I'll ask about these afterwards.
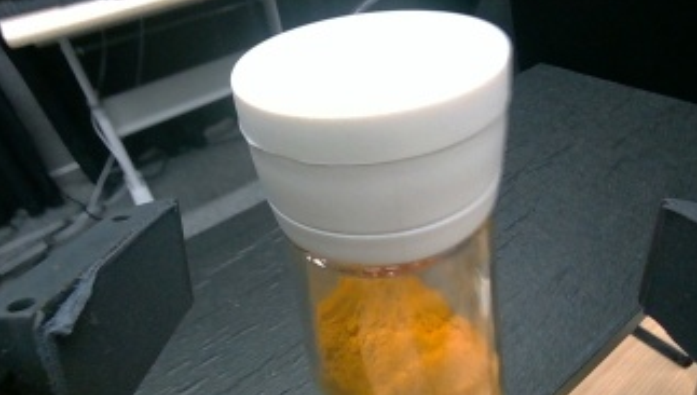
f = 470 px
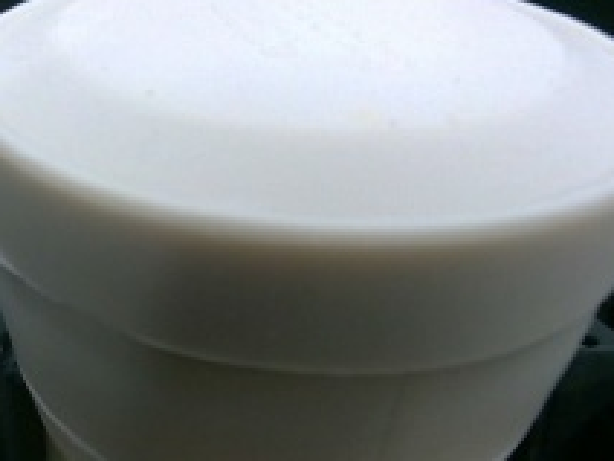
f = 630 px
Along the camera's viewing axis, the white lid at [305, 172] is 5.2 cm out.
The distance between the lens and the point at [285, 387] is 5.4 cm.
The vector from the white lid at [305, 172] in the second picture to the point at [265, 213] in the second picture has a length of 0.6 cm.
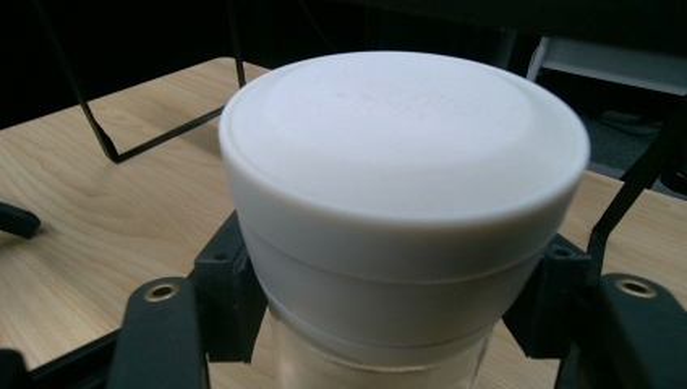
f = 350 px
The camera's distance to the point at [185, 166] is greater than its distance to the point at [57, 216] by 5.8 cm.
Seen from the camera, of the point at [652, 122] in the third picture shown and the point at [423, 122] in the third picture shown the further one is the point at [652, 122] in the third picture shown.
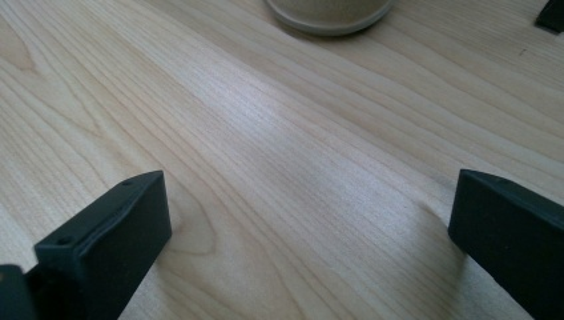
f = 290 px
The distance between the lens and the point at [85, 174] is 9.6 cm.
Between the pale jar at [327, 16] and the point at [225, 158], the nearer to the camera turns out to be the point at [225, 158].
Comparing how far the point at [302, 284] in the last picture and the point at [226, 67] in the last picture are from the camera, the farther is the point at [226, 67] in the last picture.
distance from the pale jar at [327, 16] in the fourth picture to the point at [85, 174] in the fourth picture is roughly 11.0 cm
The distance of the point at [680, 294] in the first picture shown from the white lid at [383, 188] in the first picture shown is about 5.7 cm.
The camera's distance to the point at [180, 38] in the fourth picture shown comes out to 12.6 cm.
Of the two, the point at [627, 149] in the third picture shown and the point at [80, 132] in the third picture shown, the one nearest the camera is the point at [80, 132] in the third picture shown.
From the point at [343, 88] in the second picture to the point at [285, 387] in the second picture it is 3.0 cm.
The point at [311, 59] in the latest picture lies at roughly 12.1 cm from the camera.
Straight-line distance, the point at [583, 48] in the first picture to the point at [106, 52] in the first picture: 155.4 cm.
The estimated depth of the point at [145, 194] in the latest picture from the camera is 6.6 cm.
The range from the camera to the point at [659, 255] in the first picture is 8.0 cm.
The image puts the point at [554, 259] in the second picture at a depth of 5.4 cm.
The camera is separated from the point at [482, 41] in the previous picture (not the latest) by 185.5 cm.
